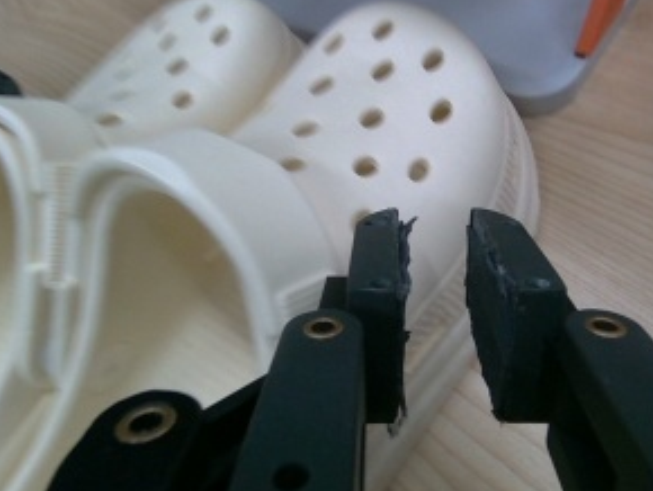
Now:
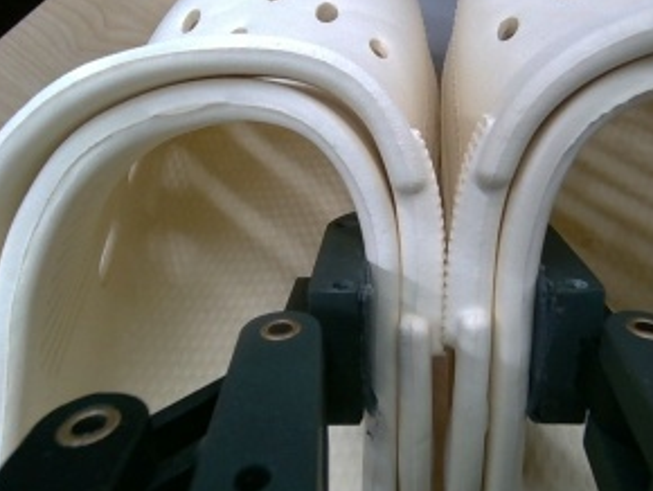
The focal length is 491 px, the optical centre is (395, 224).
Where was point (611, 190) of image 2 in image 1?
hidden
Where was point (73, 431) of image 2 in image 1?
on the gripper
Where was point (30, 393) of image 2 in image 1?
out of view
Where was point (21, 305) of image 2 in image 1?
out of view
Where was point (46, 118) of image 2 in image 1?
out of view
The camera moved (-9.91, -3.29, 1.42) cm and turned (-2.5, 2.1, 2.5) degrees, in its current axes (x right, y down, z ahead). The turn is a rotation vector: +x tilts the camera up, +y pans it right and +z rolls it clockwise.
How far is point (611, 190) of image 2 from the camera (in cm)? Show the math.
Same point in image 1: hidden, so can't triangulate
Depth by eye ≈ 16.7 cm
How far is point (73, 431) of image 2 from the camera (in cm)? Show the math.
Same point in image 1: it moves with the camera, so can't triangulate
Depth by eye ≈ 5.5 cm
